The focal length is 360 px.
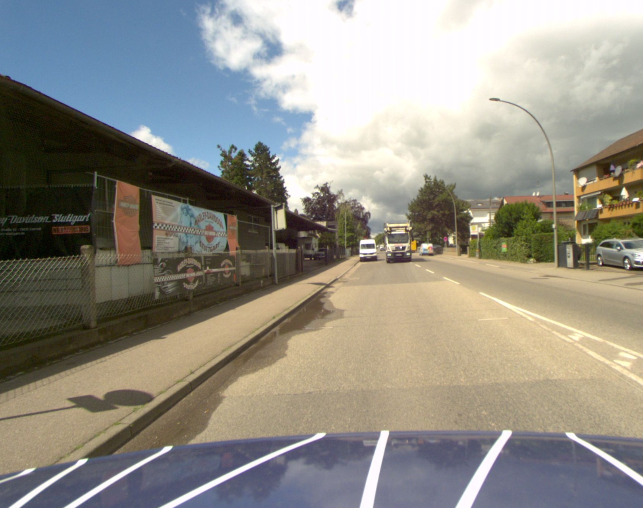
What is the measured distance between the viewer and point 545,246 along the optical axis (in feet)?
74.0

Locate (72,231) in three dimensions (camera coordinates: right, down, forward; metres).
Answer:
(-4.53, -0.42, 7.75)

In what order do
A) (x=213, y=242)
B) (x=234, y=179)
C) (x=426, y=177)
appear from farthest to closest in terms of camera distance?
(x=234, y=179) > (x=426, y=177) > (x=213, y=242)

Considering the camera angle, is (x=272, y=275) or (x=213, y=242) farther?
(x=272, y=275)

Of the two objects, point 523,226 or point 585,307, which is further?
point 523,226

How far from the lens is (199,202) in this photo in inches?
828

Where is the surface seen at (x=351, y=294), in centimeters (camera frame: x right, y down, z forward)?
(122, 150, 1339)

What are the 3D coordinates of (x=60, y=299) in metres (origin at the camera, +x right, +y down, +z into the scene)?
(-4.79, 0.86, 7.86)

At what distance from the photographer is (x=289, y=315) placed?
9266mm

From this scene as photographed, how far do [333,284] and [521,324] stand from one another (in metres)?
11.2

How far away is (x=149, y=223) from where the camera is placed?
31.1 ft

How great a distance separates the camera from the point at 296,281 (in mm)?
18163

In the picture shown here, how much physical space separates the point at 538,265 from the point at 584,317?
16680 millimetres

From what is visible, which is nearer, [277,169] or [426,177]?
[426,177]

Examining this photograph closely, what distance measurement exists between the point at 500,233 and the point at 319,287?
20741 millimetres

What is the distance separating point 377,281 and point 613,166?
2753 centimetres

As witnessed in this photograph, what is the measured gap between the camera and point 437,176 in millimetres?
55039

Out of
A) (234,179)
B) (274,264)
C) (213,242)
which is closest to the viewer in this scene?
(213,242)

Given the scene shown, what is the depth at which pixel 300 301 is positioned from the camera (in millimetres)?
11566

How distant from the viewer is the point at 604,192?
3114cm

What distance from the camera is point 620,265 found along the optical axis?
15218 mm

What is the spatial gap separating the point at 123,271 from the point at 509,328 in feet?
26.7

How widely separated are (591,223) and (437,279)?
1202 inches
